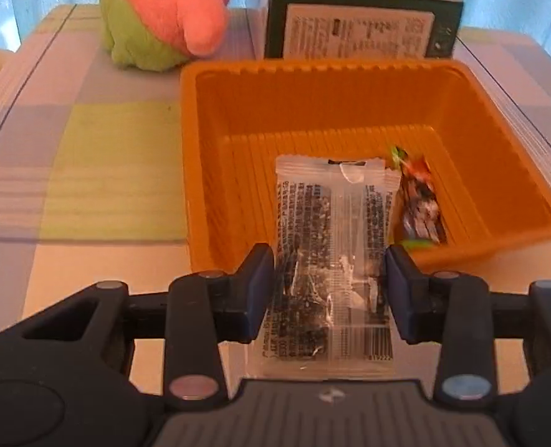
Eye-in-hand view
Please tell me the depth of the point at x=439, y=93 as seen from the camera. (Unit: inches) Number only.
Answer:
16.3
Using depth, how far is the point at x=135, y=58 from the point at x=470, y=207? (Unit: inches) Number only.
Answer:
14.5
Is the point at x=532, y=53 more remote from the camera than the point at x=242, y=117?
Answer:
yes
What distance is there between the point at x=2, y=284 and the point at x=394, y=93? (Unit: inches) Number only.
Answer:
14.7
